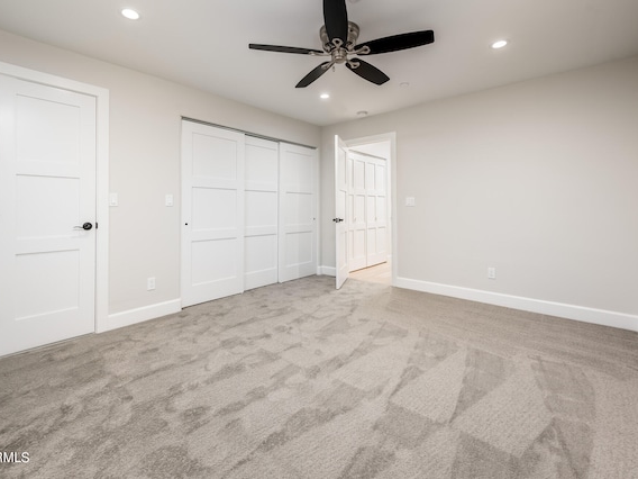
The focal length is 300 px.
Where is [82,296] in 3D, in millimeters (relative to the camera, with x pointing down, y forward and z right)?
(513, 2656, -2143)

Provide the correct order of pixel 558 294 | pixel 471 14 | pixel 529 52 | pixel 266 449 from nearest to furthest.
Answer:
pixel 266 449, pixel 471 14, pixel 529 52, pixel 558 294

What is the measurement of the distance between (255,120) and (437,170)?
8.29 feet

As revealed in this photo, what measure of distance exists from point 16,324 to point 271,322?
2048 mm

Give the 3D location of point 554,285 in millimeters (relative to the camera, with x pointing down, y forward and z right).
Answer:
(480, 3272, 2472)

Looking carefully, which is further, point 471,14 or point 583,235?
point 583,235

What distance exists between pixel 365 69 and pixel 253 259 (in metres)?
2.78

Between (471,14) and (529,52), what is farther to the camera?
(529,52)

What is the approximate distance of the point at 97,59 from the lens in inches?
106

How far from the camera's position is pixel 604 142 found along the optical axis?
2980 millimetres

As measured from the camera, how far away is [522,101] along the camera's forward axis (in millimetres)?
3376

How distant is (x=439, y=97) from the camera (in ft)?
12.5

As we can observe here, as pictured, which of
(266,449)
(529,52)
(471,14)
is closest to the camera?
(266,449)

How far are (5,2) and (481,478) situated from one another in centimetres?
381

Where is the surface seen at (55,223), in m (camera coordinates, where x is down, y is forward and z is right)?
(-0.14, 2.50, -2.25)

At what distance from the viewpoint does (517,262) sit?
3.48 metres

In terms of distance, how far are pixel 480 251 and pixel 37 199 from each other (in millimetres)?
4497

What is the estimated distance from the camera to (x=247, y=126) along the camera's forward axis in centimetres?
400

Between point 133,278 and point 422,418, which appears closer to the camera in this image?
point 422,418

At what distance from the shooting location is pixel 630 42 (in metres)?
2.60

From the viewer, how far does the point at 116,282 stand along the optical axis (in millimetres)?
2846

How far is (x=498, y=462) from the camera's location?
4.34 feet

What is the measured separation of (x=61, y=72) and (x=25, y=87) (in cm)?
31
